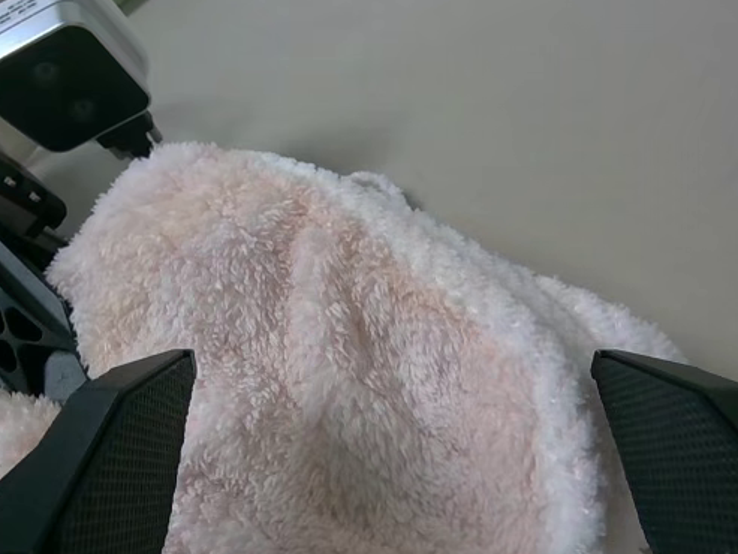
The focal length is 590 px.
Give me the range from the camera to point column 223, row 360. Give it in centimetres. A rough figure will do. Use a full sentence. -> Relative to the camera, point column 223, row 360 sits at a depth of 12 cm.
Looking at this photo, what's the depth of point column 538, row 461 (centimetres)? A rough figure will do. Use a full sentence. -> Measured from the camera, point column 538, row 461 is 9 cm away.
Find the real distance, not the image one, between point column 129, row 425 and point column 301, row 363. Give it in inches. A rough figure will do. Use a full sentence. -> Measured point to point, point column 129, row 425 and point column 301, row 363 are 2 in apart.
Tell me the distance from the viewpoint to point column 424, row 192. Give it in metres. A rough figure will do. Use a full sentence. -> Point column 424, row 192 appears at a camera distance of 0.20 m.
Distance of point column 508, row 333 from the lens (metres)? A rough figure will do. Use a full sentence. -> Point column 508, row 333 lies at roughly 0.10 m from the camera.
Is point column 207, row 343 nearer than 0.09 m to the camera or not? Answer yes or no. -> no
